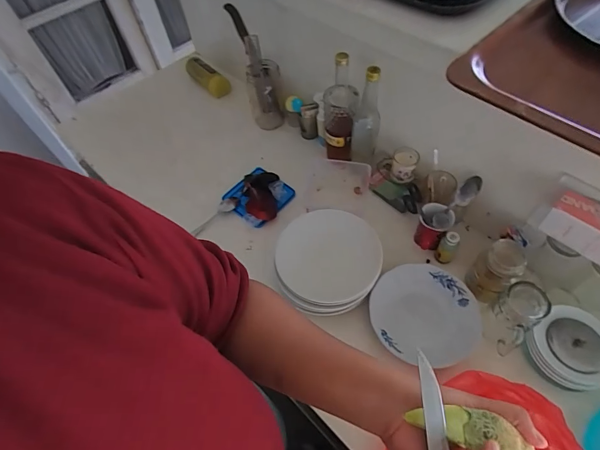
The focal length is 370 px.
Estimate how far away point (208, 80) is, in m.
1.12
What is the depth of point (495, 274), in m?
0.66
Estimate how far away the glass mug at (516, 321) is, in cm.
65.5
